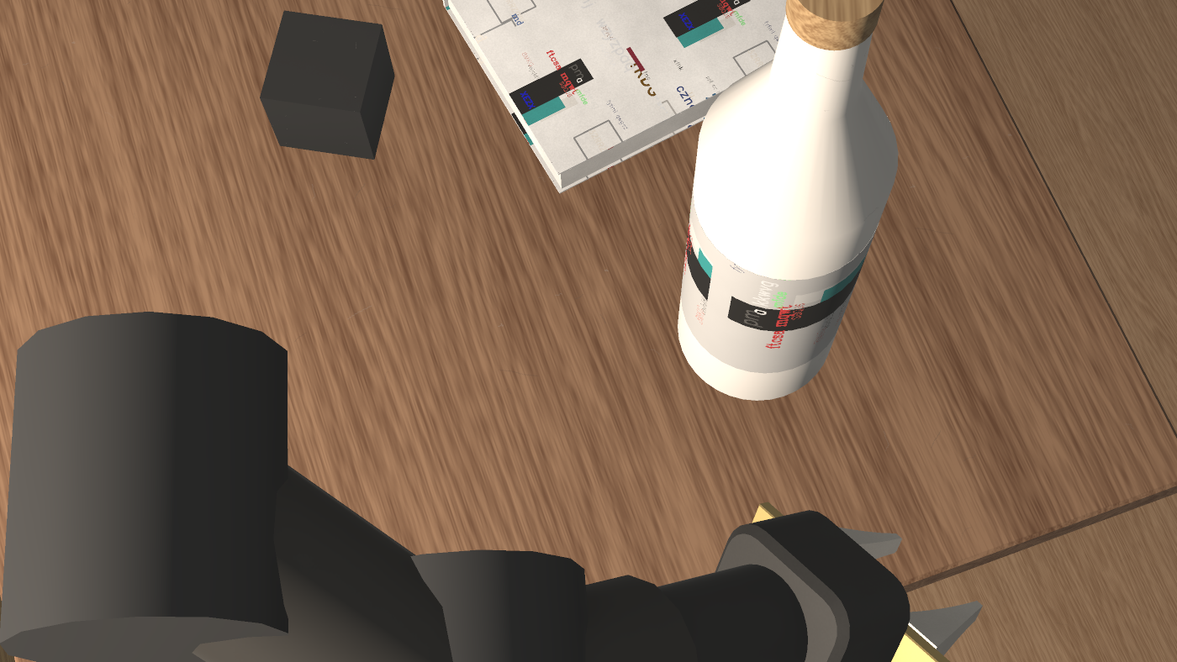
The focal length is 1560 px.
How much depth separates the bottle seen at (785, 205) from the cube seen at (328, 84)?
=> The cube seen at (328, 84) is farther by 194 mm.
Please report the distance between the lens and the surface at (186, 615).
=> Around 394 mm.
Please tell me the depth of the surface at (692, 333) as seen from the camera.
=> The depth is 724 mm.
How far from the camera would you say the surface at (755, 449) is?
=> Its depth is about 745 mm.
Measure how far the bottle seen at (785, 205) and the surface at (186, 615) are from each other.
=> I get 272 mm.
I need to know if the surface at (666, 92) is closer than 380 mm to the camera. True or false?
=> False.
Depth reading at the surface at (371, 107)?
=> Close to 778 mm.
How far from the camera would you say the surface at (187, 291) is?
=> Roughly 778 mm.
